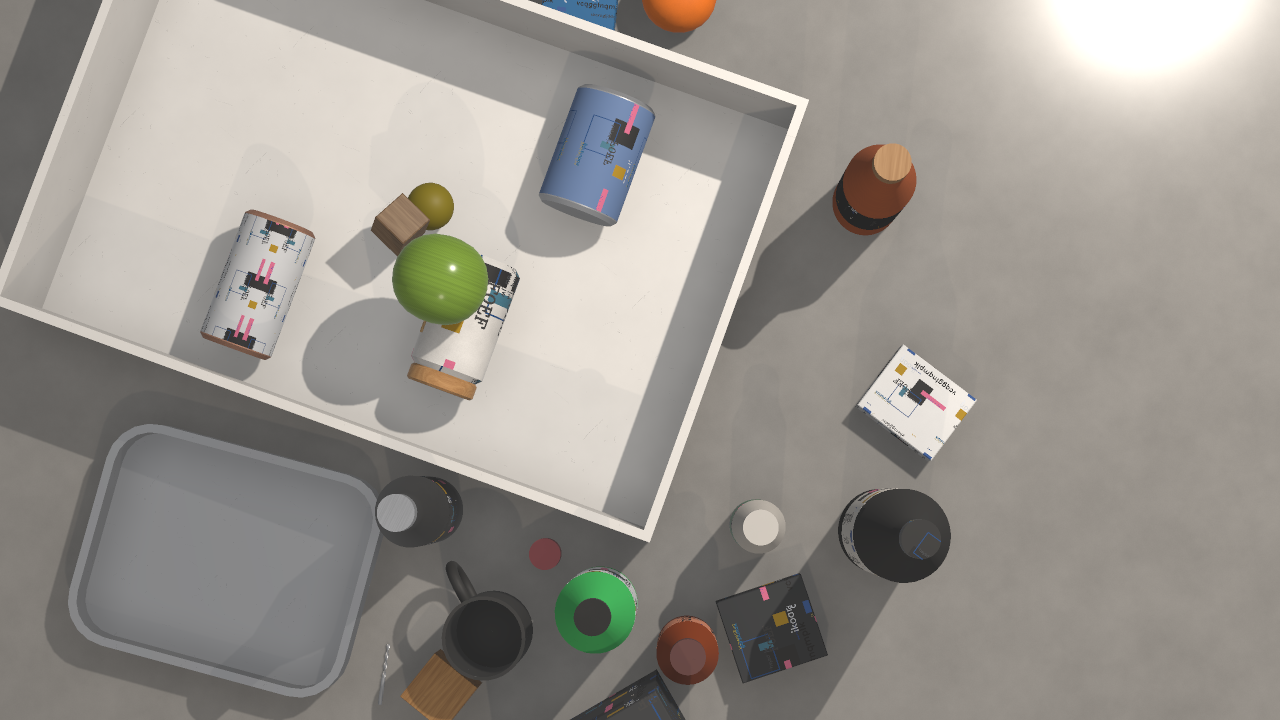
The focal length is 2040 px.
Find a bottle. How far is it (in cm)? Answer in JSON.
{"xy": [596, 610], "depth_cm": 164.4}
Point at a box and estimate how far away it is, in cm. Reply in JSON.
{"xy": [771, 628], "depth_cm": 180.3}
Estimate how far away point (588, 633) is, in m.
1.64
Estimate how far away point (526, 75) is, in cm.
186.5
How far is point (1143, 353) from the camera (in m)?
1.84
